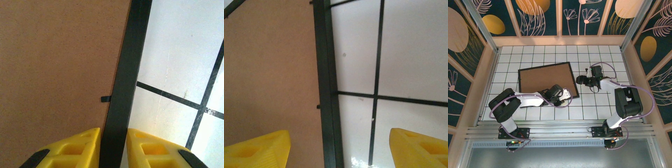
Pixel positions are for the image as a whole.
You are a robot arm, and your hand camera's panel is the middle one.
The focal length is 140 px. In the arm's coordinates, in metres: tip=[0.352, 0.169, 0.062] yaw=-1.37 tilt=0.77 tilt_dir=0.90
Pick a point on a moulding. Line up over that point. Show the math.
Moulding: pixel (326, 88)
Spot straight below the gripper: (365, 124)
Offset right in the image ≈ -0.037 m
Offset up in the image ≈ 0.038 m
Image right, in the arm's axes = (cos(yaw), sin(yaw)) = (cos(-1.37), sin(-1.37)) = (0.199, -0.980)
Image up, in the arm's axes = (-sin(yaw), cos(yaw)) = (0.980, 0.199)
Move = offset right × image right + offset up × image up = -0.037 × (0.199, -0.980) + 0.038 × (0.980, 0.199) = (0.030, 0.044) m
New position = tip + move = (0.352, 0.169) + (0.030, 0.044) = (0.382, 0.213) m
Length of the move = √(0.030² + 0.044²) = 0.053 m
Already lined up (within 0.02 m)? 0.053 ≥ 0.02, so no
